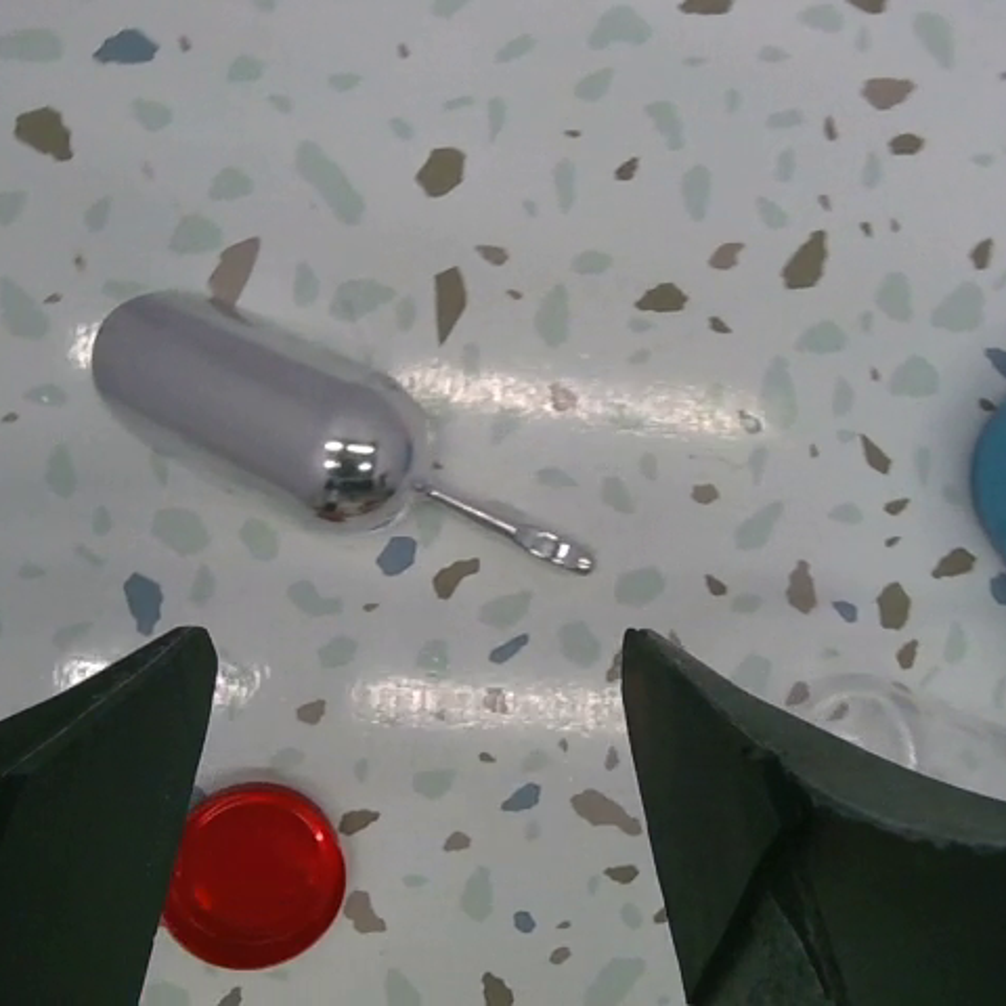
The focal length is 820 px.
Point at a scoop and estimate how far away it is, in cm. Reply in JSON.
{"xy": [323, 428], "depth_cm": 25.1}
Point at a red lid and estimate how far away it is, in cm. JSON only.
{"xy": [258, 879], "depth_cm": 29.1}
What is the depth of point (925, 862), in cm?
5.4
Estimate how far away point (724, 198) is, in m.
0.30
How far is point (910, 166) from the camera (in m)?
0.31
